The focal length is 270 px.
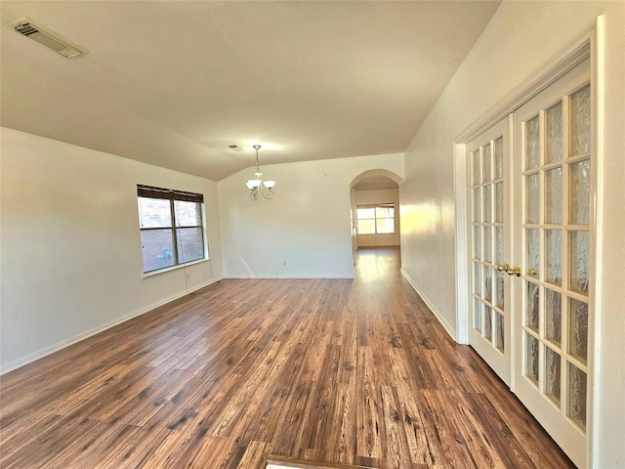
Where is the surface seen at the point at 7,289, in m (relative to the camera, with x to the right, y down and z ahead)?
(-3.10, 0.56, 2.79)

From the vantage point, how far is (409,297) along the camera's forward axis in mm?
4621

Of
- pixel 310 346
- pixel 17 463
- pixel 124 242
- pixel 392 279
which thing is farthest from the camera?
pixel 392 279

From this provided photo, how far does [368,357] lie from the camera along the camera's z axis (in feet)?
8.83

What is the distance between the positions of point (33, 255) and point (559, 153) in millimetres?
4718

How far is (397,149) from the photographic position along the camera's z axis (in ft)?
18.4

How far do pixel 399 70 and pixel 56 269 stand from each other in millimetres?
4344

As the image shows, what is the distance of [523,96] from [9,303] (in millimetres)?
4762

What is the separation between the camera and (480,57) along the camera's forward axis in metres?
2.11

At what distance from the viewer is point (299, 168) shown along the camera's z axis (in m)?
6.46

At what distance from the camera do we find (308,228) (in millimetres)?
6523

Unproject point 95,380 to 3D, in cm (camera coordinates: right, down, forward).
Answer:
(-198, 133, 250)

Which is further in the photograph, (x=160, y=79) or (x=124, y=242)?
(x=124, y=242)

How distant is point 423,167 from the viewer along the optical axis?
4.17 m

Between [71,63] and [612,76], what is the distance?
11.0ft

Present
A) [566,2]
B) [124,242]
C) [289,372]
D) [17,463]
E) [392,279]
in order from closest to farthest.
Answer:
1. [566,2]
2. [17,463]
3. [289,372]
4. [124,242]
5. [392,279]

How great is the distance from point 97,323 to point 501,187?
4859mm

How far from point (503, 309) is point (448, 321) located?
3.76 ft

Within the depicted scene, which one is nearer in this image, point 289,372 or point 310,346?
point 289,372

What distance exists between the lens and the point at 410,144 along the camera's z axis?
5.07 meters

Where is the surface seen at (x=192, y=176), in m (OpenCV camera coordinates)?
(-2.56, -1.25, 5.89)

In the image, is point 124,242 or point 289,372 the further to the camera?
point 124,242

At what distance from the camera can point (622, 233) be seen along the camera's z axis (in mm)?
1059
